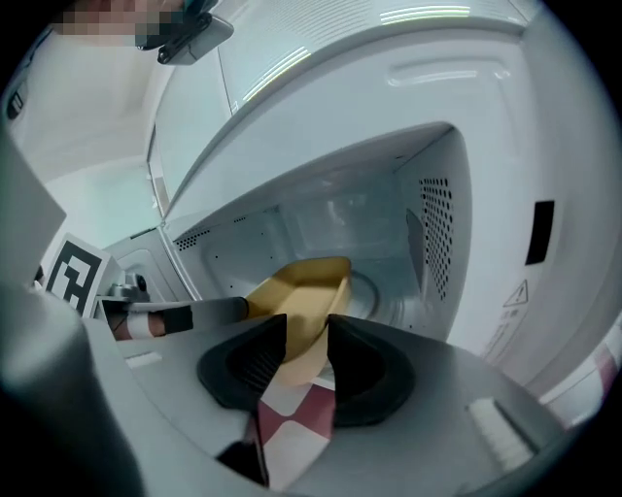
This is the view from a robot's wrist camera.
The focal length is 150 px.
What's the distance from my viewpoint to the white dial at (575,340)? not in frame
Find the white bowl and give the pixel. not in the image
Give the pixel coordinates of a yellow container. (302,283)
